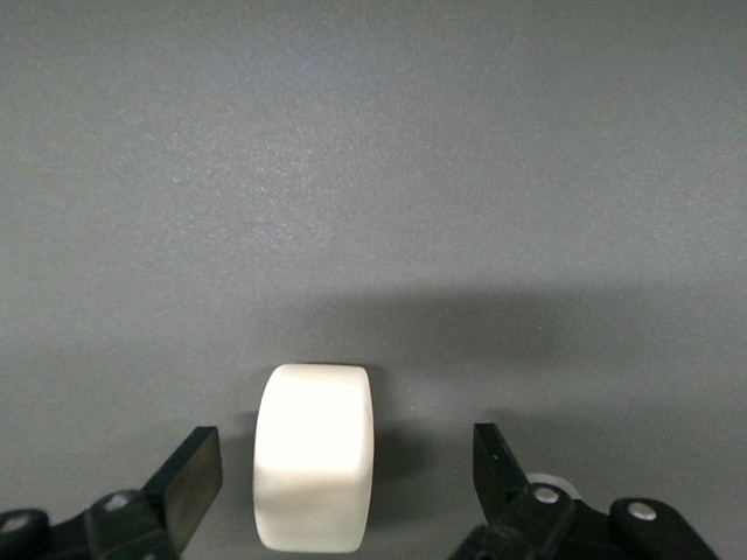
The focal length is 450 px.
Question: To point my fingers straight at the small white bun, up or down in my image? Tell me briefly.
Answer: I'd say up.

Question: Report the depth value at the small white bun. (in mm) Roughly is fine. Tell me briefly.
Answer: About 137 millimeters from the camera.

